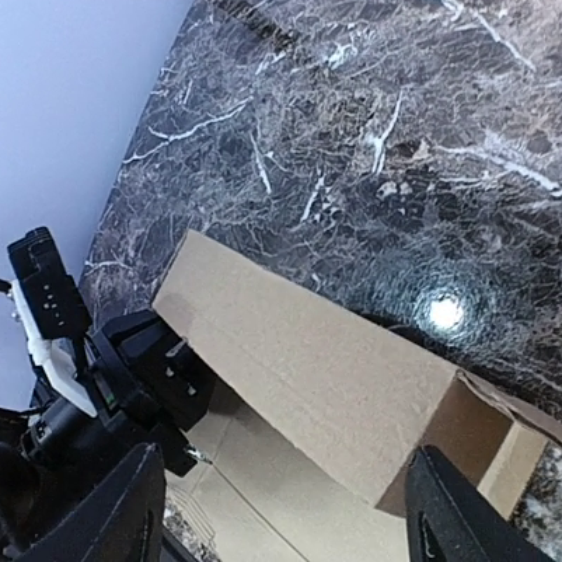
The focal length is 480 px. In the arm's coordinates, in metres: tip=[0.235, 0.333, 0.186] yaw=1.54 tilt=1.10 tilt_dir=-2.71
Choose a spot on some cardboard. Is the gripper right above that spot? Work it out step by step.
Cardboard: at (334, 404)
Spot straight below the gripper: (394, 463)
Gap right in the image ≈ -0.022 m
Gap up in the image ≈ 0.020 m
Image right, in the arm's axes = (cos(yaw), sin(yaw)) = (cos(1.54), sin(1.54)) = (0.031, 1.000)
Image up, in the arm's axes = (-sin(yaw), cos(yaw)) = (-1.000, 0.031)
Move = gap right × image right + gap up × image up = -0.022 × (0.031, 1.000) + 0.020 × (-1.000, 0.031) = (-0.021, -0.021) m
New position = tip + move = (0.235, 0.333) + (-0.021, -0.021) = (0.214, 0.312) m
Length of the move = √((-0.021)² + (-0.021)²) = 0.030 m
Lined up (within 0.02 m)? 0.030 ≥ 0.02, so no
